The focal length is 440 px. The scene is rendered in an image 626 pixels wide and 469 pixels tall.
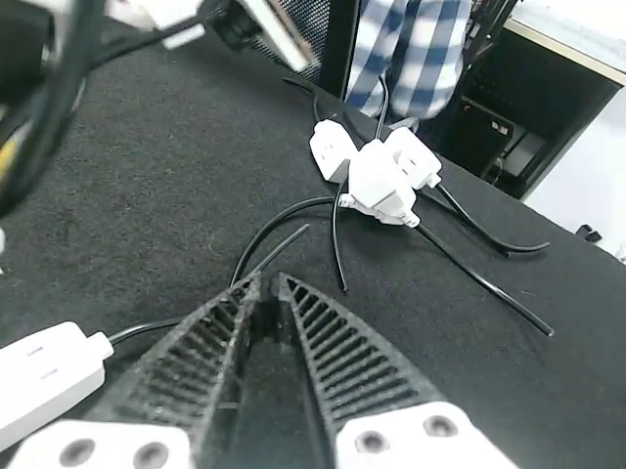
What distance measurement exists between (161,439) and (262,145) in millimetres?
316

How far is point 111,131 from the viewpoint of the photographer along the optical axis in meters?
0.317

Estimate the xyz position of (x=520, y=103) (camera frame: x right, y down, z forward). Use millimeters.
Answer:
(622, -371, 1303)

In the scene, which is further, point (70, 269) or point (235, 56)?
point (235, 56)

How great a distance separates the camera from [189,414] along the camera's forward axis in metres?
0.079

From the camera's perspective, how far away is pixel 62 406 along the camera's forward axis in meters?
0.172

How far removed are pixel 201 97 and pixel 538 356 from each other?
0.331 meters

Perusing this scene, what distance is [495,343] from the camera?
284 mm

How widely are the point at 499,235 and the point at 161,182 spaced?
0.908 ft

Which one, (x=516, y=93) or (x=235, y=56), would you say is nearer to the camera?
(x=235, y=56)

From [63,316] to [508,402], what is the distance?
239 mm

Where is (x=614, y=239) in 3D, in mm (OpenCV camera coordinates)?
(911, 30, 1320)

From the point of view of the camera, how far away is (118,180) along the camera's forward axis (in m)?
0.284

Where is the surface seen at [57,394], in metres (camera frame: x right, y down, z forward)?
(-0.093, 0.061, 0.165)

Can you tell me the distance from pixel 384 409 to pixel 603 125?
1461mm

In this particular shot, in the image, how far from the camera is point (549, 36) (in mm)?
1111

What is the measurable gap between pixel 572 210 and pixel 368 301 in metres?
1.352

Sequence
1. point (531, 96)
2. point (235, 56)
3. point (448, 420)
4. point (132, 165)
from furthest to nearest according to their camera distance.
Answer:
point (531, 96) → point (235, 56) → point (132, 165) → point (448, 420)

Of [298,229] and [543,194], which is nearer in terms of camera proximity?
[298,229]

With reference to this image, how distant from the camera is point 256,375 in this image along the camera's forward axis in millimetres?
215

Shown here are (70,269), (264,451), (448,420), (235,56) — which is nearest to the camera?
(448,420)

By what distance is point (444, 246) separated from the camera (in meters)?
0.337

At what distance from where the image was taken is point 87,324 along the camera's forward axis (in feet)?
0.680
